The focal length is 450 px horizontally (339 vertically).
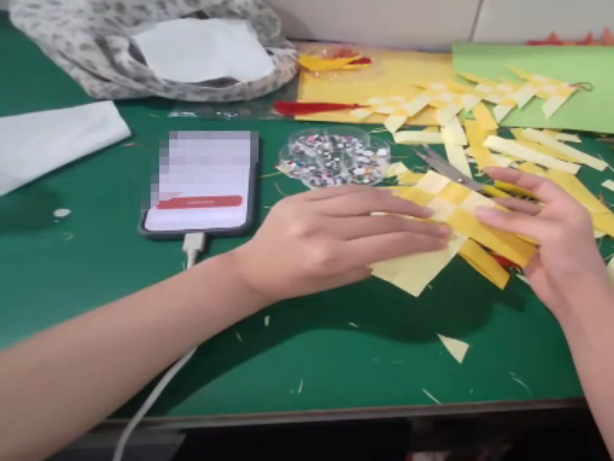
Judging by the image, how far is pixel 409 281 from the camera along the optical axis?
0.259m

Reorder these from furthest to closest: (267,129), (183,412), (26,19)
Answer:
(26,19), (267,129), (183,412)

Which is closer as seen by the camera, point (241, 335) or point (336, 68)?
point (241, 335)

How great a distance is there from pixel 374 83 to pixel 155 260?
1.153ft

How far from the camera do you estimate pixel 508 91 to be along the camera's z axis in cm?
48.9

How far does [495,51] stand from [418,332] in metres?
0.515

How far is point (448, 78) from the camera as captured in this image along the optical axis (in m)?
0.519

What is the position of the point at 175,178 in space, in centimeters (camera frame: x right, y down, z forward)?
(-10.4, -5.8, 42.4)

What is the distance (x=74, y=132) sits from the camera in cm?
48.0

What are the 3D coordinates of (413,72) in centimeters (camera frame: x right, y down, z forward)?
(13.0, -25.8, 53.8)

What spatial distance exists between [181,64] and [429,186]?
31.8 cm

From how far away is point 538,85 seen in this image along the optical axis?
0.490 metres

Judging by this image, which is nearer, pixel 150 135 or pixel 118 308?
pixel 118 308

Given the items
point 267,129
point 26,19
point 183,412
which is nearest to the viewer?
point 183,412

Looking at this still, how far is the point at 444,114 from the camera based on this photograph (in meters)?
0.468

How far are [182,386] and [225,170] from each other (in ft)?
0.755

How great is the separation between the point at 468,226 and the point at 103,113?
1.283 feet

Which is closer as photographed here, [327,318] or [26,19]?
[327,318]

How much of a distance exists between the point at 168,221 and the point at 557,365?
314mm

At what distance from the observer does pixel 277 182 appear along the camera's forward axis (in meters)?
0.418

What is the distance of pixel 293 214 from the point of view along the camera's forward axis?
10.17 inches

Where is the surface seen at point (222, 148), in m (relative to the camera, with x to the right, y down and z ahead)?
(-0.071, -0.099, 0.448)

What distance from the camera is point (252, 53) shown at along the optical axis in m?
0.505
